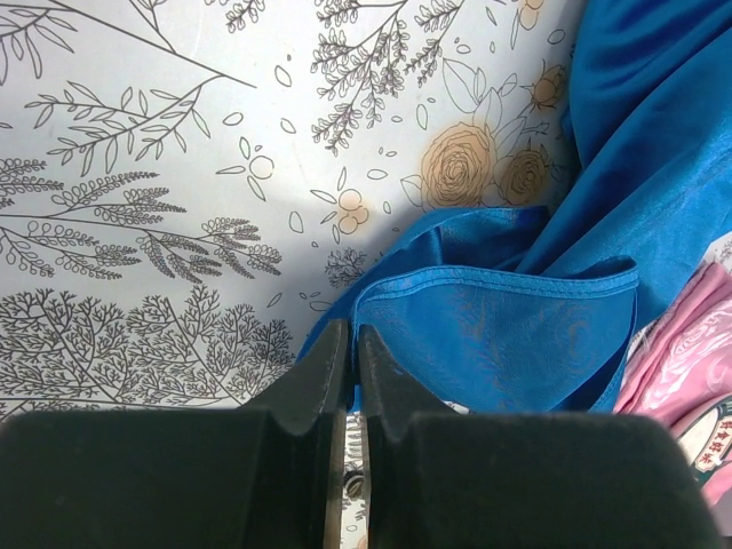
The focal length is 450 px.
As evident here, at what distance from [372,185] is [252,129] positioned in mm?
51

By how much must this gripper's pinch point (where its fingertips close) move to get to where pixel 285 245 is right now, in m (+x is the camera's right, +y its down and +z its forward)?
(-0.025, -0.030, 0.017)

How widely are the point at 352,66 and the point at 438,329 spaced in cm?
10.8

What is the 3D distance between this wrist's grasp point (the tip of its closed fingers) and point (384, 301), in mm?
29

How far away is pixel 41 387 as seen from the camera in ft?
0.48

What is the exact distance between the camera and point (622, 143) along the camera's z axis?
172 mm

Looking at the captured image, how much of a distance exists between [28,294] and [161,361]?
0.05 metres

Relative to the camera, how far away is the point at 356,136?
0.16 m

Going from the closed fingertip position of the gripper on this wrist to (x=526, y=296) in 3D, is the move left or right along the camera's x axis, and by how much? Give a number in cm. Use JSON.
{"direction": "right", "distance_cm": 7.2}

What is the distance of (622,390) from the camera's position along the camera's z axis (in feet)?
1.13

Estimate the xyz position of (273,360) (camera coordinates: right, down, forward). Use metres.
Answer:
(-0.034, 0.034, 0.186)

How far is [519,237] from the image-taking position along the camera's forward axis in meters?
0.21

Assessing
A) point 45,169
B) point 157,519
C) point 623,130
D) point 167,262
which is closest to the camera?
point 157,519

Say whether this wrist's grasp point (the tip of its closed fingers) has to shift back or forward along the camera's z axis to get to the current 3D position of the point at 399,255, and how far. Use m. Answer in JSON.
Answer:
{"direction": "forward", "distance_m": 0.034}

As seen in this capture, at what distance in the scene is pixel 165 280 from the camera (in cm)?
15.1

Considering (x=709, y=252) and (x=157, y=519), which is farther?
(x=709, y=252)

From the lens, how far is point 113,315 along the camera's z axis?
0.15 meters

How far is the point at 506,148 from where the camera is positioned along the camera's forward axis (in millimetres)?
197

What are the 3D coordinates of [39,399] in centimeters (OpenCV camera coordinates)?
(-10.6, 4.0, 14.7)

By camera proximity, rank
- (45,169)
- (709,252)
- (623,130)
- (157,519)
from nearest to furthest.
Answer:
(157,519) < (45,169) < (623,130) < (709,252)

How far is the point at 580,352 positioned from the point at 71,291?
0.665 ft

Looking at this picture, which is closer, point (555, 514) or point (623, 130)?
point (555, 514)

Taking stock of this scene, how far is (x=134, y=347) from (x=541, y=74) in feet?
0.64

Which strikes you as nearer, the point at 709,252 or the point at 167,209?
the point at 167,209

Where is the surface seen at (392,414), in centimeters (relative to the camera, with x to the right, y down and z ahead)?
(0.6, 2.3, 7.5)

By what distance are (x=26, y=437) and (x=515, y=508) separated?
1.38 inches

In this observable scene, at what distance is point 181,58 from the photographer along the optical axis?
4.96 inches
